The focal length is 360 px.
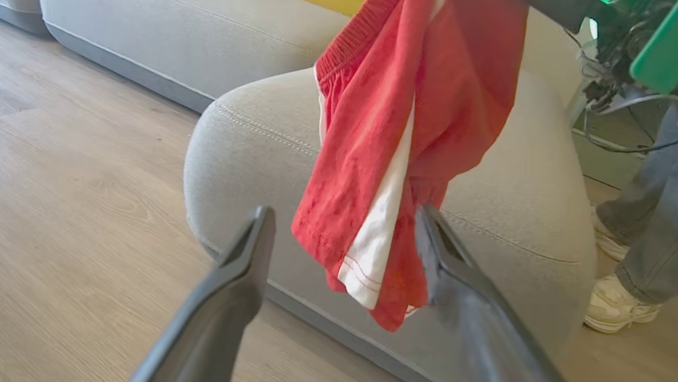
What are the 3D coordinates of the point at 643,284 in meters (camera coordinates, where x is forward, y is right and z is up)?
(0.703, 0.628, -0.194)

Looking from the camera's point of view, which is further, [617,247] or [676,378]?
[617,247]

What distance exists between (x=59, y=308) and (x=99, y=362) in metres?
0.123

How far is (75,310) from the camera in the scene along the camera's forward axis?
57.2 cm

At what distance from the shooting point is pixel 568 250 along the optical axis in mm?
365

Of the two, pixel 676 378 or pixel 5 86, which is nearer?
pixel 676 378

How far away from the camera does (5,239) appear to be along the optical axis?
0.644m

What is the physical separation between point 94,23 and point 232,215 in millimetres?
1051

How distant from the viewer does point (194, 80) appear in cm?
100.7

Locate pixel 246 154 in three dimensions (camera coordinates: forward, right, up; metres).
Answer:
(0.467, -0.120, 0.048)

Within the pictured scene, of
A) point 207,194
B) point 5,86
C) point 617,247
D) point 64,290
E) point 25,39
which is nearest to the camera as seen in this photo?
point 207,194

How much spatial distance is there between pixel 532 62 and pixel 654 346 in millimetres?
1251

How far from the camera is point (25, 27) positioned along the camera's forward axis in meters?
1.358

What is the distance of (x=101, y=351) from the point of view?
0.532 meters

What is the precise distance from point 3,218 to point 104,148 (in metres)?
0.289

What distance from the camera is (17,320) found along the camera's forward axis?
1.772 ft

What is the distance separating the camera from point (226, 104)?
19.20 inches
